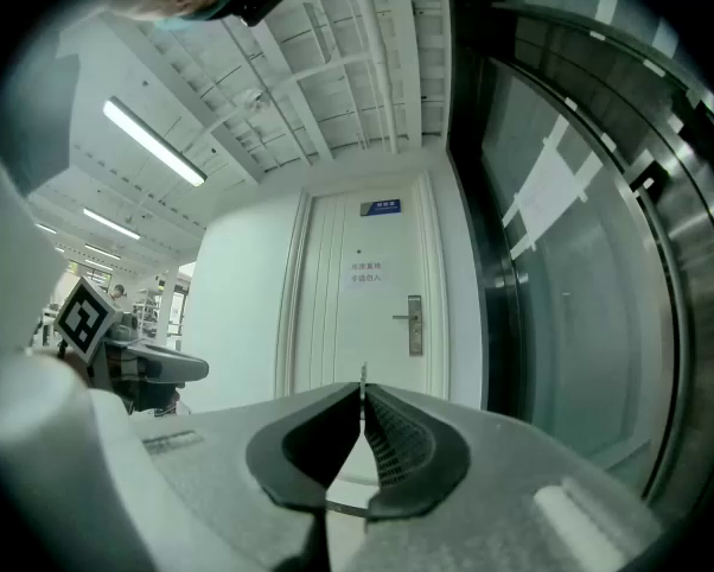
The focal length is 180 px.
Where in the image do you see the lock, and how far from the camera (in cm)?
[415,325], 93.9 cm

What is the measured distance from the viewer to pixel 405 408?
7.3cm

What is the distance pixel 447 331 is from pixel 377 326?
1.256 ft

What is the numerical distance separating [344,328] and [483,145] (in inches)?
55.48

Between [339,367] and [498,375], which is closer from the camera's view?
[498,375]

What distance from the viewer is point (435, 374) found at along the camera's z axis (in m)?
0.81

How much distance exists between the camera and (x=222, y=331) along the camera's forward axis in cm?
128.3

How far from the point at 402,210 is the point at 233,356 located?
5.437ft

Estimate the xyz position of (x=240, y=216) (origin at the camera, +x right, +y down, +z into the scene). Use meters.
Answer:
(-1.213, -0.725, 1.630)

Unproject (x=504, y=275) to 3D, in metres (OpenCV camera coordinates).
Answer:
(0.759, -0.057, 0.766)

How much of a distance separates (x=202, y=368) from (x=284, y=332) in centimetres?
100.8

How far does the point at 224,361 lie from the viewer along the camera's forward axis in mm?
1201

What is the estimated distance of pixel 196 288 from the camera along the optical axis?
5.106ft

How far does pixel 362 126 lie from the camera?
127.9 cm

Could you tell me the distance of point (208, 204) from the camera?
6.623ft

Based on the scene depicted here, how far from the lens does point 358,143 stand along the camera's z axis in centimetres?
140.8

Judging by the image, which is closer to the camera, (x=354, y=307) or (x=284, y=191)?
(x=354, y=307)

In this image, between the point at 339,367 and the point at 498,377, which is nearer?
the point at 498,377

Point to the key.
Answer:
(363, 375)
